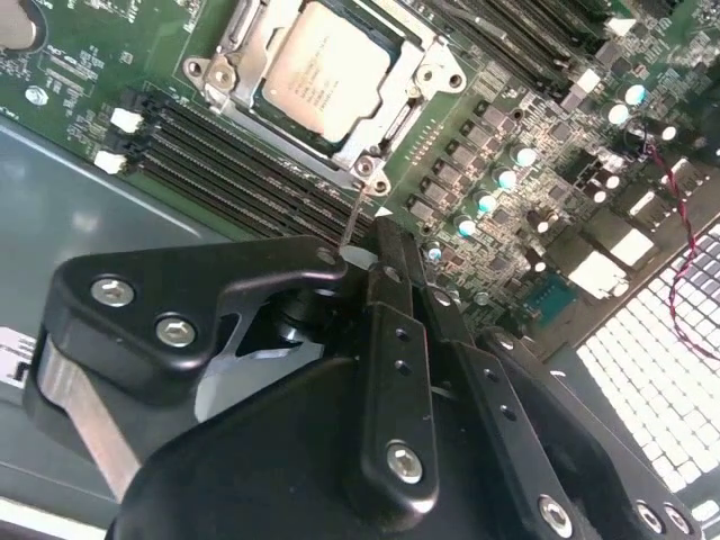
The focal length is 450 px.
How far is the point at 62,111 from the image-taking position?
196mm

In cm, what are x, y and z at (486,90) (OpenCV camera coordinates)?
(5.6, -7.8, 19.5)

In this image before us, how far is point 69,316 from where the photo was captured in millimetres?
65

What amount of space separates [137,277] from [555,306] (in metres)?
0.218

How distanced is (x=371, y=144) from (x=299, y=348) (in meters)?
0.120

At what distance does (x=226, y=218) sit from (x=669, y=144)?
211 millimetres

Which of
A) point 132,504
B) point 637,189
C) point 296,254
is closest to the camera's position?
point 132,504

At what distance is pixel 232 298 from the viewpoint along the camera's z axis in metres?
0.087

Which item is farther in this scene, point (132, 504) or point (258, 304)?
point (258, 304)

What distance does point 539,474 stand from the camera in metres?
0.071

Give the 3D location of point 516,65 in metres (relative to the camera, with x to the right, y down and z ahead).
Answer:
(0.068, -0.086, 0.188)

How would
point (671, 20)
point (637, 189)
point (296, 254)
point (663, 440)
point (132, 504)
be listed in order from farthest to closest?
1. point (637, 189)
2. point (671, 20)
3. point (663, 440)
4. point (296, 254)
5. point (132, 504)

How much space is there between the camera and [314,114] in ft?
0.625

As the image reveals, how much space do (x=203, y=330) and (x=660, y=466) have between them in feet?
0.562

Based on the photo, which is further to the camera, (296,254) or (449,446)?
(296,254)

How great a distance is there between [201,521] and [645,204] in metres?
0.224

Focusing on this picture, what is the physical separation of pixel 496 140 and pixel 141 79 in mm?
160

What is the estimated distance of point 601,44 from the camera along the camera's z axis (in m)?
0.170

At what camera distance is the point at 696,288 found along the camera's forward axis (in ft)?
0.587

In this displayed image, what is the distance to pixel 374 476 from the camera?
0.192 feet

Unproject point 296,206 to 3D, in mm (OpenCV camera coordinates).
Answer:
(-30, -30, 218)

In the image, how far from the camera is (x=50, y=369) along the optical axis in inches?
2.83

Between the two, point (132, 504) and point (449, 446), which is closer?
point (132, 504)
